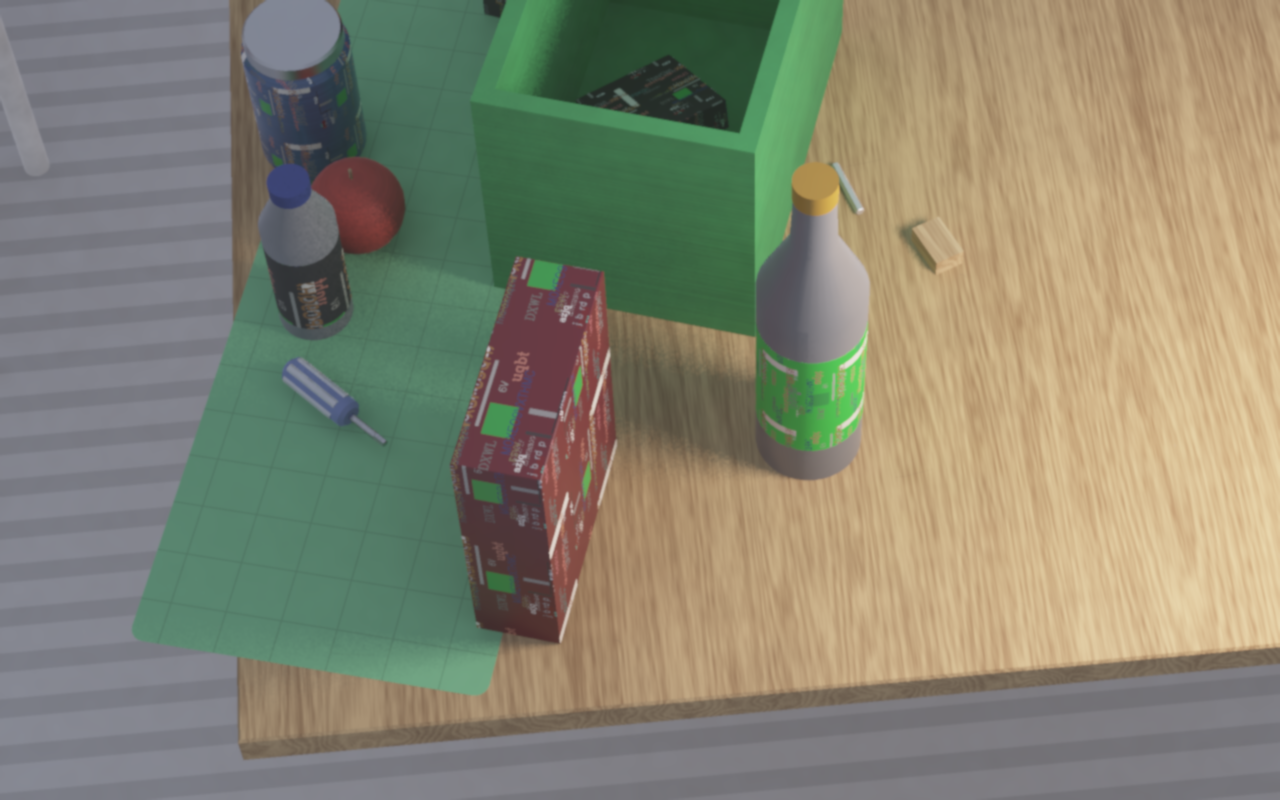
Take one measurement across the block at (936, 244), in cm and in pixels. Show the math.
True size: about 4.1 cm
Endpoints: (922, 224), (952, 267)
Apparent size = sqrt((952 - 922)^2 + (267 - 224)^2) = 52 px
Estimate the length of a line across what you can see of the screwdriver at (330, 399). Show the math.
True size: about 9.8 cm
Endpoints: (286, 363), (385, 444)
Apparent size = sqrt((385 - 286)^2 + (444 - 363)^2) = 128 px
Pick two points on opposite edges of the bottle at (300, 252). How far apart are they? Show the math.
True size: about 5.4 cm
Endpoints: (266, 259), (340, 244)
Apparent size = sqrt((340 - 266)^2 + (259 - 244)^2) = 76 px
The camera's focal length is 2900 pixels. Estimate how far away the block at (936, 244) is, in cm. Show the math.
Depth = focal length * true size / apparent size = 2900 * 4.1 / 52 = 228.7 cm
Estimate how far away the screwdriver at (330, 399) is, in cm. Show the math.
Depth = focal length * true size / apparent size = 2900 * 9.8 / 128 = 222.0 cm
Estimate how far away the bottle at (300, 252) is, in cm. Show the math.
Depth = focal length * true size / apparent size = 2900 * 5.4 / 76 = 206.1 cm
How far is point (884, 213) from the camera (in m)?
2.193
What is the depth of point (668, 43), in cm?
228.7
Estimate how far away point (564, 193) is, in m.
2.045
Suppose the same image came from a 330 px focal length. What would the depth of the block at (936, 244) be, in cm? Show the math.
Depth = focal length * true size / apparent size = 330 * 4.1 / 52 = 26.0 cm
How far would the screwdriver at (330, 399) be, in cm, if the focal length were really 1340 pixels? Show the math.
Depth = focal length * true size / apparent size = 1340 * 9.8 / 128 = 102.6 cm
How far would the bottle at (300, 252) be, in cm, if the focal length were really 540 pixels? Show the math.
Depth = focal length * true size / apparent size = 540 * 5.4 / 76 = 38.4 cm
